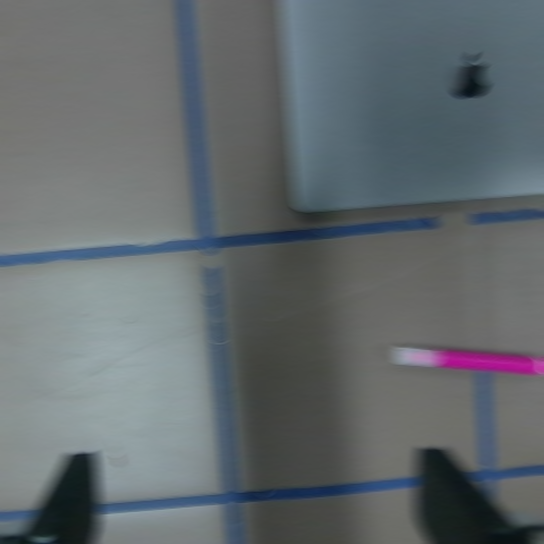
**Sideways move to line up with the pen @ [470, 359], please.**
Right by 8.6 in

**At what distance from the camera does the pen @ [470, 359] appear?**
18.8 in

